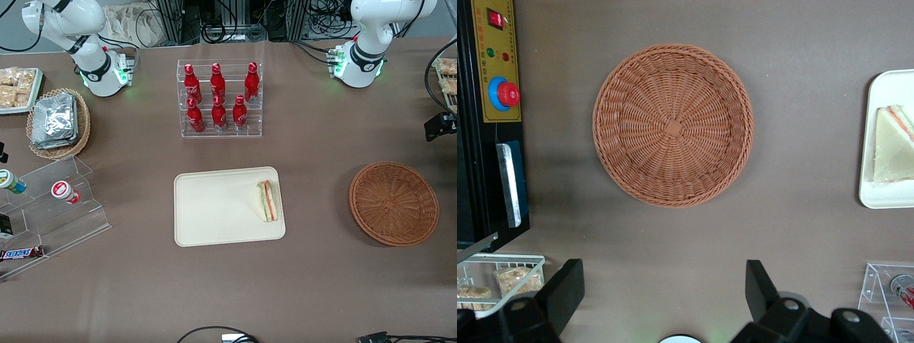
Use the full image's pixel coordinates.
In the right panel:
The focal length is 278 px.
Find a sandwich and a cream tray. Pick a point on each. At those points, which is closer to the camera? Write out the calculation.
Sandwich: pixel (892, 145), depth: about 50.0 cm
Cream tray: pixel (886, 196), depth: about 56.0 cm
Comparison: 50.0 < 56.0
Closer to the camera: sandwich
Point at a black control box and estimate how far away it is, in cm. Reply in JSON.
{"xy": [498, 79], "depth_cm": 46.9}
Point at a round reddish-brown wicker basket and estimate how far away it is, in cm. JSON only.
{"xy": [672, 134], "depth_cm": 54.3}
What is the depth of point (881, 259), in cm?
59.9
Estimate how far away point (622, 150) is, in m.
0.556
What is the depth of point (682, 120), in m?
0.534
